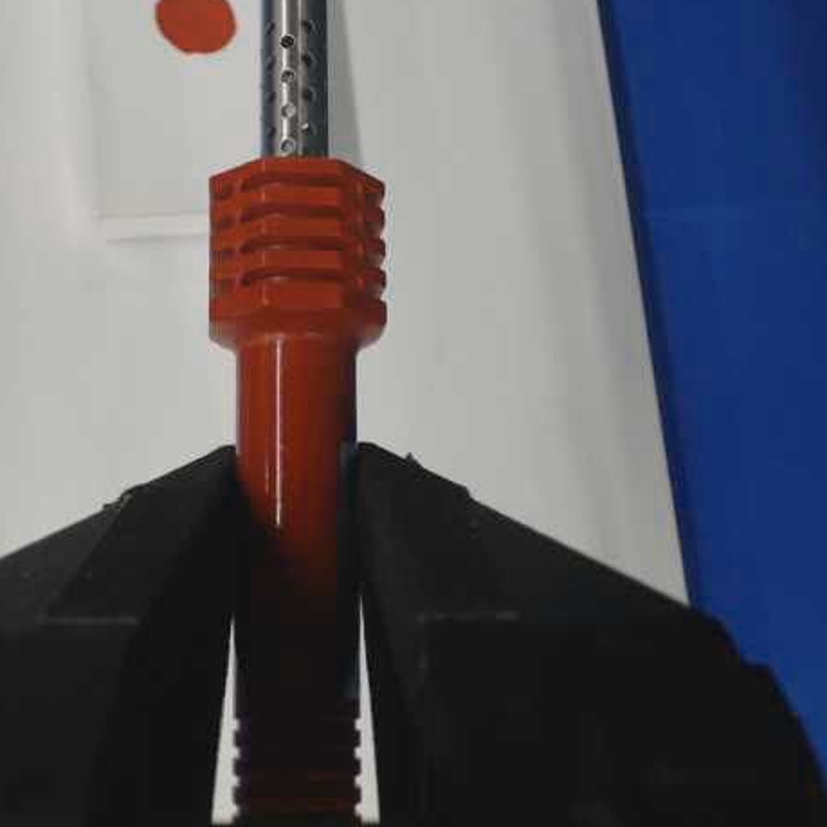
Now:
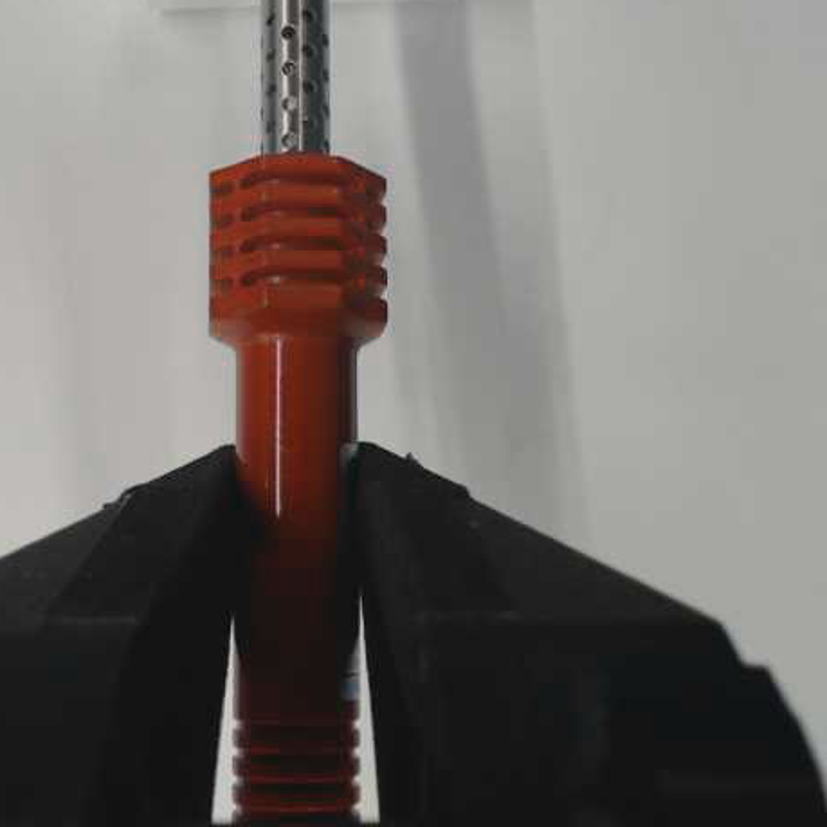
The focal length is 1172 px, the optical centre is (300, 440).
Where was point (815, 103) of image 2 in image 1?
[592, 299]
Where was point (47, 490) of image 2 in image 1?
hidden
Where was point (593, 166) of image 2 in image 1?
[434, 345]
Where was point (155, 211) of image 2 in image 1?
[115, 380]
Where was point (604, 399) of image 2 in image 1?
hidden
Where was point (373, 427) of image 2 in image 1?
hidden
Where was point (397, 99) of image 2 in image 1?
hidden
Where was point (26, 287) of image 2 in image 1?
[18, 436]
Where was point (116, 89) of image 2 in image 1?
[87, 295]
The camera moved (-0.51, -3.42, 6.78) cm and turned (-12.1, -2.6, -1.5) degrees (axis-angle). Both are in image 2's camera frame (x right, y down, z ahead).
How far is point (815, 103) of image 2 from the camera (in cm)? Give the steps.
In image 1: (592, 299)
Lens distortion: small
With the camera's turn undone = (592, 299) rotated by (12.1, 2.6, 1.5) degrees = (673, 43)
Shift in x = 673 - 815 = -142 px
Pixels from centre = 673 - 300 = 373 px
Depth = (focal length * move right - pixels from centre * move ahead) / shift = (1172 * (-0.51) - 373 * 6.78) / (-142) = (-597.72 - 2528.94) / (-142) = -3126.66 / (-142) = 22.0 cm
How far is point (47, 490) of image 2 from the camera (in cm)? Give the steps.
In image 1: hidden, so can't triangulate
Depth by eye: about 21.0 cm
